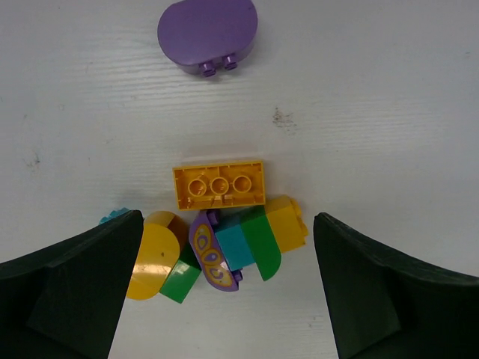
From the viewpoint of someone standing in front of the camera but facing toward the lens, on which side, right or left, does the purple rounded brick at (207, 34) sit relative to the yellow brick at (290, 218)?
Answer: Right.
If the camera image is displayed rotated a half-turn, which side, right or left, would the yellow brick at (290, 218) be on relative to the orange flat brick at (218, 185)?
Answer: Left.
